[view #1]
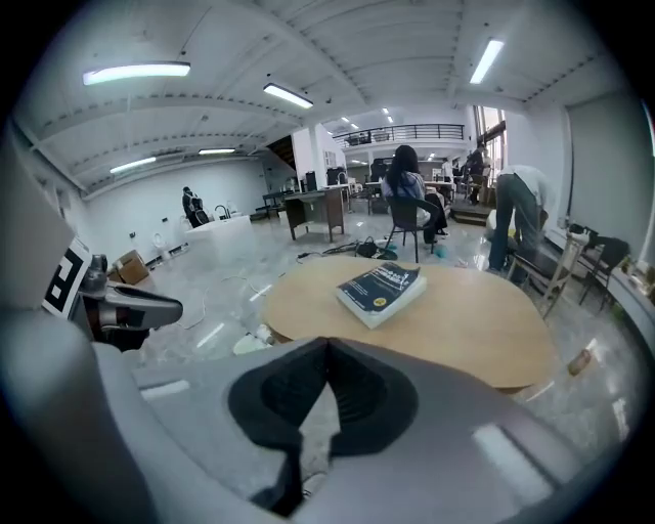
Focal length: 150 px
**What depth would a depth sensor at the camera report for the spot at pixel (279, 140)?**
4.41 m or so.

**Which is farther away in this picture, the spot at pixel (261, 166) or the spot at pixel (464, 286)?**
I'd go with the spot at pixel (261, 166).

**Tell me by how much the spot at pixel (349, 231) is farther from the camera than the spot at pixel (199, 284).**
Just about 0.98 m.

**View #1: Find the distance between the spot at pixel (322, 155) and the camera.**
The spot at pixel (322, 155) sits about 3.89 m away.

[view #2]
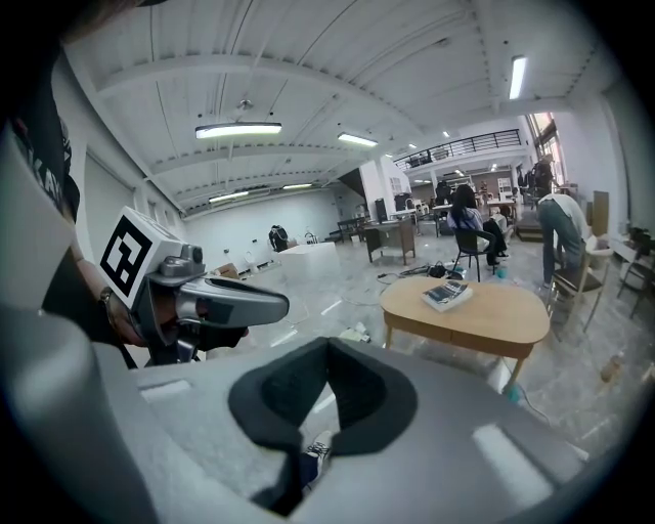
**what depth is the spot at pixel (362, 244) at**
About 4.97 m from the camera.

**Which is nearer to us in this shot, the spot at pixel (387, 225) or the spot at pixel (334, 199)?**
The spot at pixel (387, 225) is closest.

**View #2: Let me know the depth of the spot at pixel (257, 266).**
5.27 m, roughly.

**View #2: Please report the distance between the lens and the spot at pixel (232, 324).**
Approximately 0.13 m.

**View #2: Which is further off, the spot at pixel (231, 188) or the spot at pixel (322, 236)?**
The spot at pixel (322, 236) is farther.

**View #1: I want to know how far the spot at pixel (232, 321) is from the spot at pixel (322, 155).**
Just about 4.55 m.

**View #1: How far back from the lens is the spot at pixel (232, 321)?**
That's 1.06 m.

